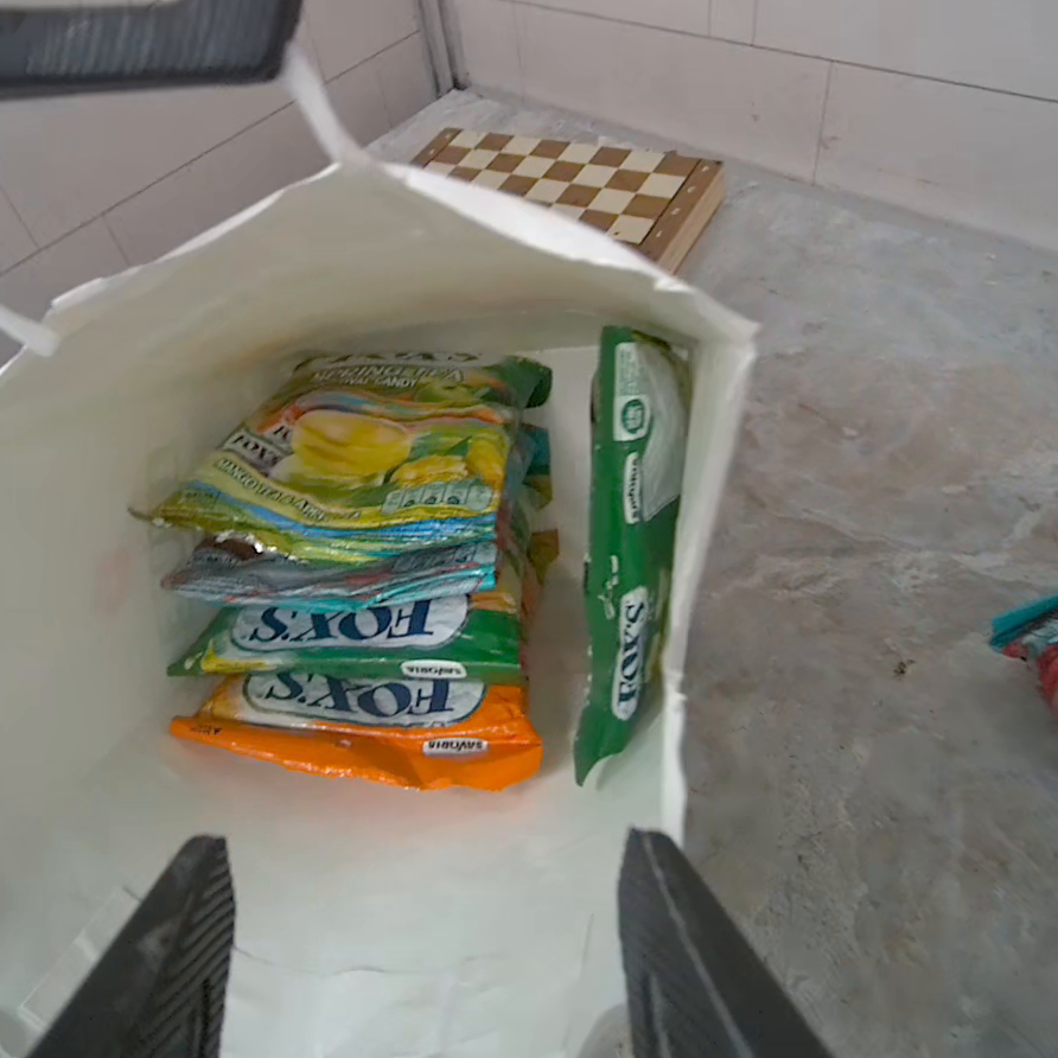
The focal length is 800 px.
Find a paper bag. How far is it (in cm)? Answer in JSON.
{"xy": [425, 911], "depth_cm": 24.0}
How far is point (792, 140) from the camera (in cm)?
58.6
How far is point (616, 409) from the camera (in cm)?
24.3
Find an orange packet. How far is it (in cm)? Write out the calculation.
Location: (401, 733)
Edge pixels: (172, 721), (539, 739)
Size in the image = sqrt((539 - 172)**2 + (739 - 721)**2) = 367 px
Physical size ~ 13.8 cm
Distance from the camera = focal length * physical size / size in the image = 800 * 13.8 / 367 = 30.1 cm
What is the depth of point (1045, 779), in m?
0.298
